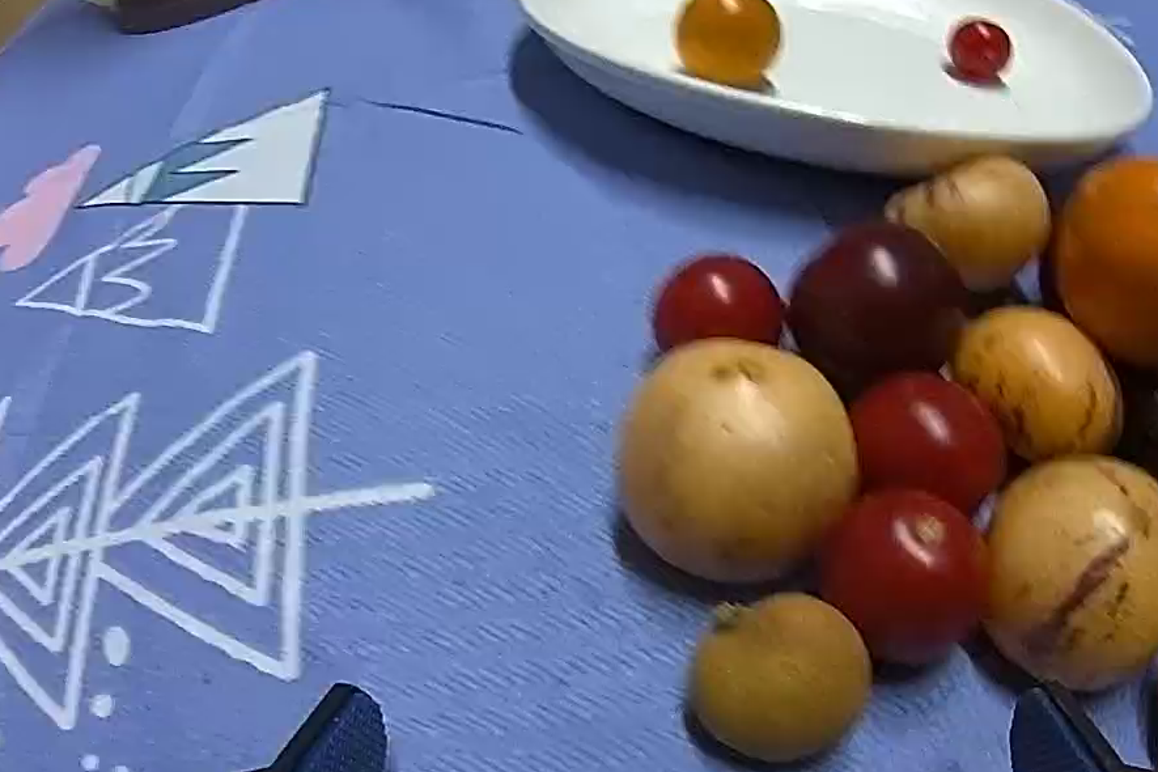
In the displayed image, does the small red tomato at (976, 47) lie down or up relative to the small tan fruit at (783, 677)?
Answer:
up
Could you work out how the orange tomato at (726, 33) must move to reach the small tan fruit at (783, 677), in terms of the camera's left/right, up/down and forward/back?
Answer:
right 0.004 m, down 0.177 m, back 0.121 m
I need the small red tomato at (976, 47) at the small tan fruit at (783, 677). Do I move it left or right in the picture?
Answer:
left
In this wrist-camera image, is the small tan fruit at (783, 677) closer to the camera than the small red tomato at (976, 47) or farther from it?
Answer:
closer
Quick one: the small tan fruit at (783, 677) wider than 0.05 m? Reply YES or NO.
Answer:
NO
